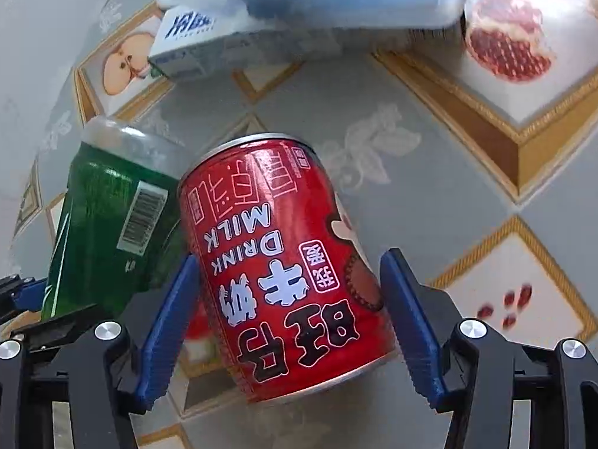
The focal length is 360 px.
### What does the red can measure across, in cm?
My estimate is 5.5 centimeters.

